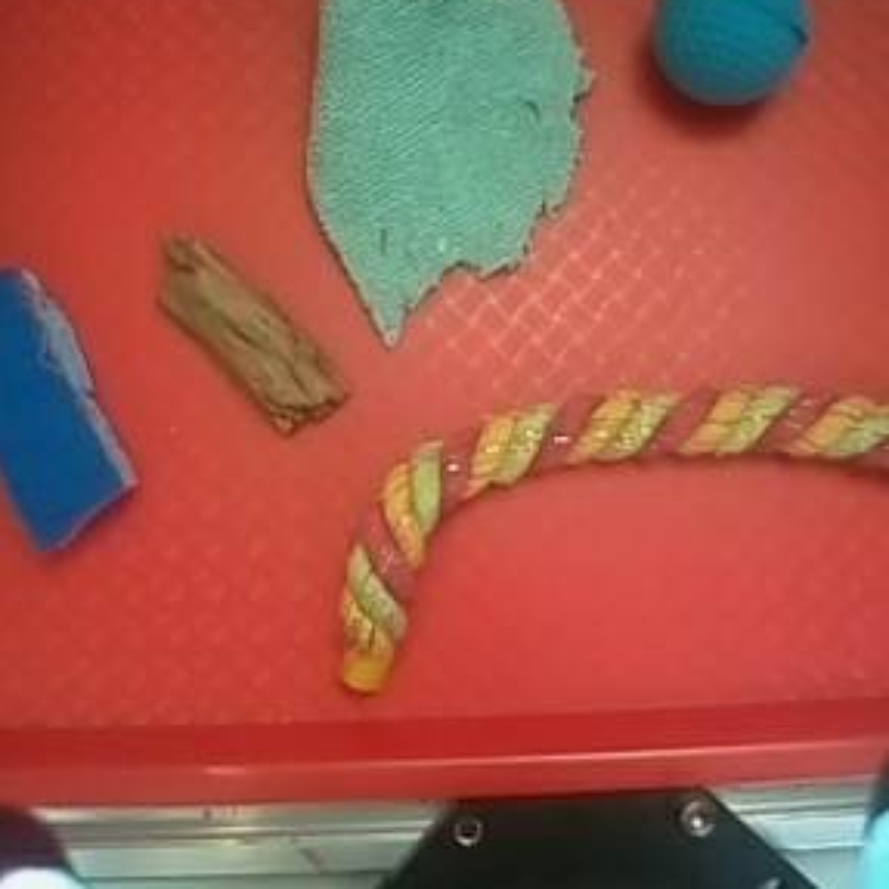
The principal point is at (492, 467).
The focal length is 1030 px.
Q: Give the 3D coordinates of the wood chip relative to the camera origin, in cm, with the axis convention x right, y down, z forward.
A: (-6.3, -3.4, 26.3)
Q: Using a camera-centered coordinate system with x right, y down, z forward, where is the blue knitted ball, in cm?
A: (5.9, -11.1, 25.3)
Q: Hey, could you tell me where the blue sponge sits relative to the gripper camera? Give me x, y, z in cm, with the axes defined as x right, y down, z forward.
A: (-11.5, -1.5, 25.7)
